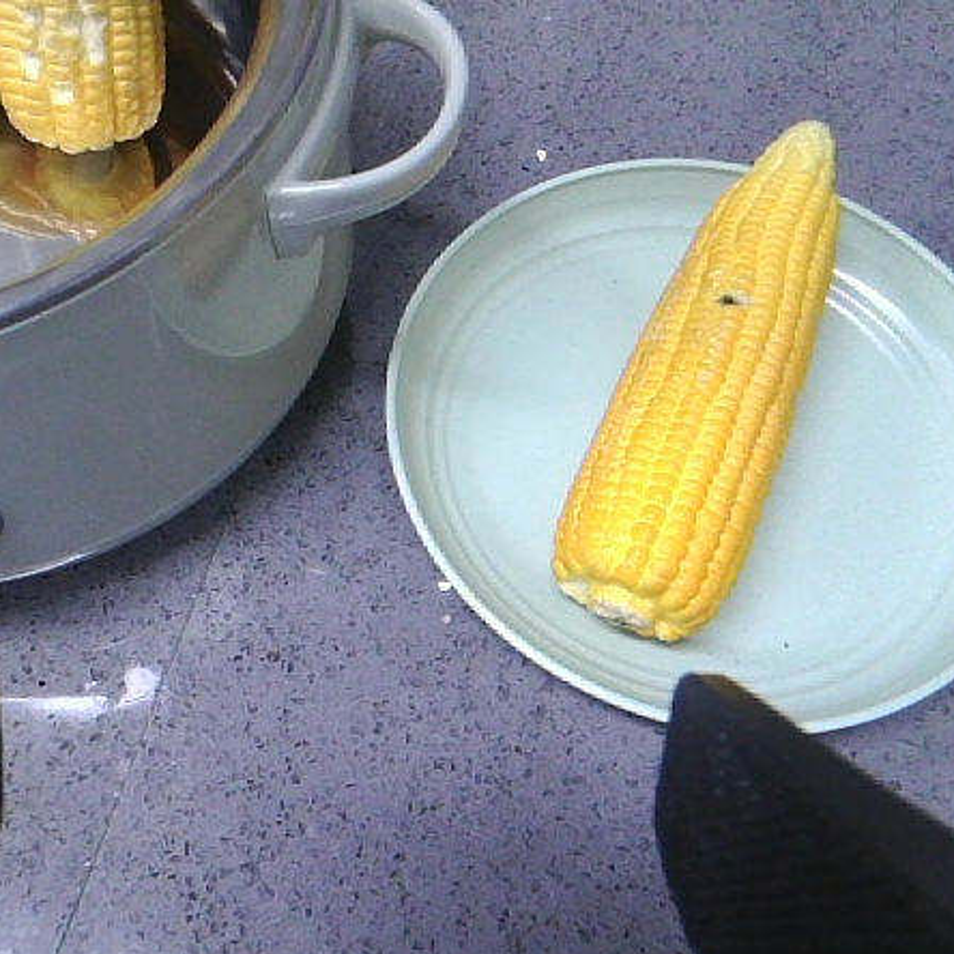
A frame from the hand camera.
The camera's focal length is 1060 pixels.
Distance from the claw tips to the green plate is estimated at 25.8 cm.
